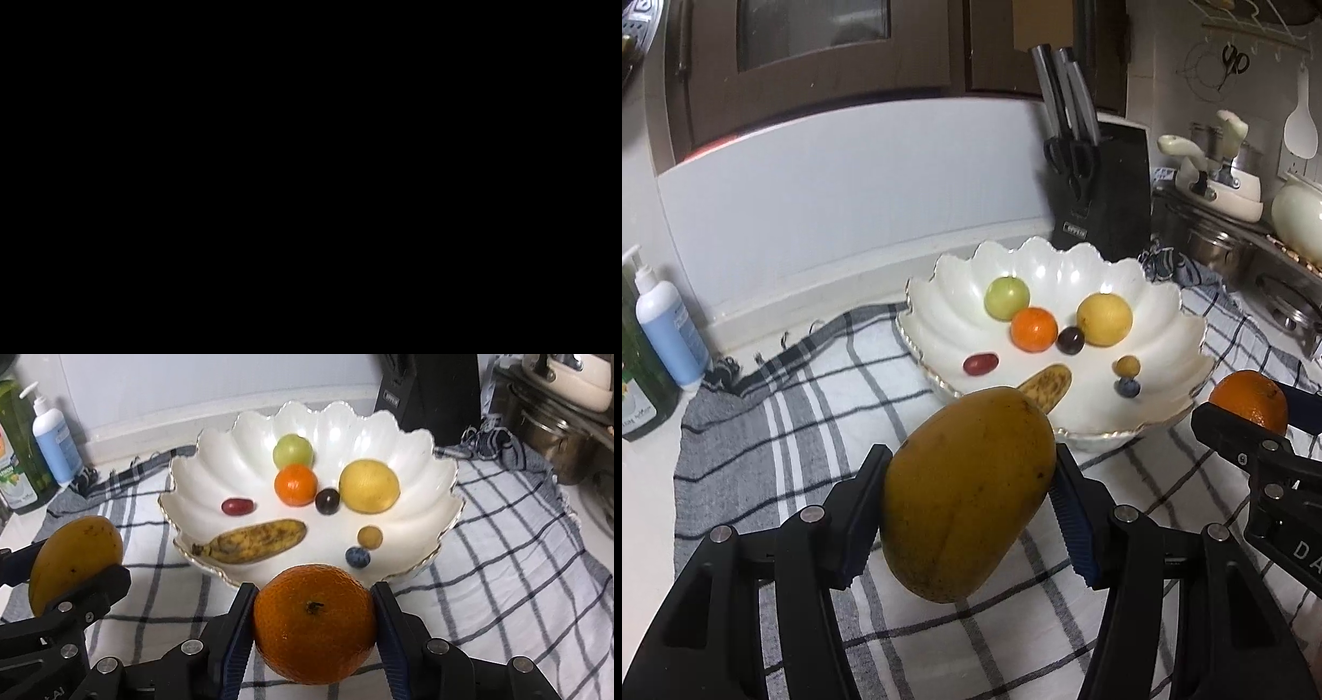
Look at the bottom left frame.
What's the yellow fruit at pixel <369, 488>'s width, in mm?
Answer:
61 millimetres
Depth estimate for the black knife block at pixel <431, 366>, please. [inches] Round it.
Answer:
13 inches
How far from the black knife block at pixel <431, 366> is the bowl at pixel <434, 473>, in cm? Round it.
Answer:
15 centimetres
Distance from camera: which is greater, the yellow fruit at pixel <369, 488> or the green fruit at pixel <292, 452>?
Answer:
the green fruit
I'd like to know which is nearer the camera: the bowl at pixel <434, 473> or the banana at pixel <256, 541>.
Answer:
the banana
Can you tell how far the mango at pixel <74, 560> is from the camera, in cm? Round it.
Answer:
11 centimetres
